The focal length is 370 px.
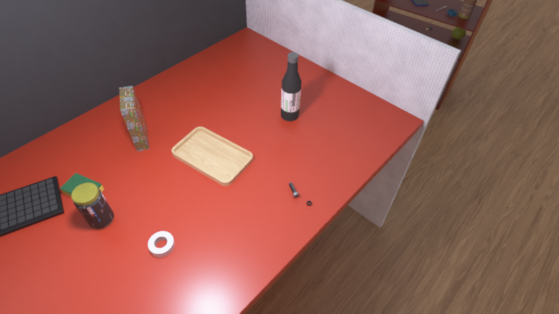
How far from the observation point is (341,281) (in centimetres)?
156.7

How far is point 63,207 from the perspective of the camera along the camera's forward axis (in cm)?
98.0

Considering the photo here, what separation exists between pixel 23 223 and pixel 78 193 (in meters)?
0.202

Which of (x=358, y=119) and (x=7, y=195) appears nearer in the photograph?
(x=7, y=195)

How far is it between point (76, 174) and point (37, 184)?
10.4cm

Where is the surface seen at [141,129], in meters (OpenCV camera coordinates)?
(-0.391, -0.077, 1.053)

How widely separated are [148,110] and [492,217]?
162.2 centimetres

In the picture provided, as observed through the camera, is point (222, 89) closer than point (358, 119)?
No

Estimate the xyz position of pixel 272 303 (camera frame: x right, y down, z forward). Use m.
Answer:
(-0.026, 0.590, 1.502)

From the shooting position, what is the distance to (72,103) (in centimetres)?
116.3

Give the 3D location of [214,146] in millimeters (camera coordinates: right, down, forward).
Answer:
(-196, -33, 1128)

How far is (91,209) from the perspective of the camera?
870mm

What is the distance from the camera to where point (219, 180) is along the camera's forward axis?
1027 mm

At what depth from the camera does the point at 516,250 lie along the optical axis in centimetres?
167.5

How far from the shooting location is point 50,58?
104.2 cm

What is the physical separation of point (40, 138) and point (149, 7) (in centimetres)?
52.9

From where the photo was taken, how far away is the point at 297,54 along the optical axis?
1055mm

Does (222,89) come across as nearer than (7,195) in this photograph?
No

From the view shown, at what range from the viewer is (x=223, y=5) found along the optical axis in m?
1.415

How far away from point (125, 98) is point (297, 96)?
490 millimetres

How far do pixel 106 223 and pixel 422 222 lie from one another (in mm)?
1389
